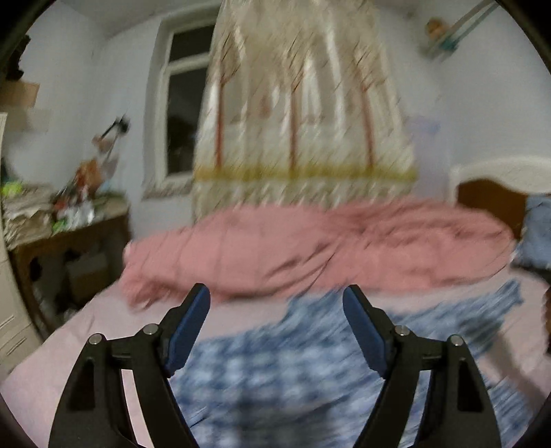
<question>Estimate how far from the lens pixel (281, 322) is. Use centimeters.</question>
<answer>45.4 cm.</answer>
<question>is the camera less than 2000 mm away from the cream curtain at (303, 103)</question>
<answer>Yep.</answer>
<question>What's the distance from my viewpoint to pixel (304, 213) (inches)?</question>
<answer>32.0 in.</answer>
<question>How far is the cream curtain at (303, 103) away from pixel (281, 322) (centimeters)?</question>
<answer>111.2 cm.</answer>
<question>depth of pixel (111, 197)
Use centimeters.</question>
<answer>107.4 cm.</answer>
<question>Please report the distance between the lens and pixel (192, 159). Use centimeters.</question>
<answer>137.8 cm.</answer>
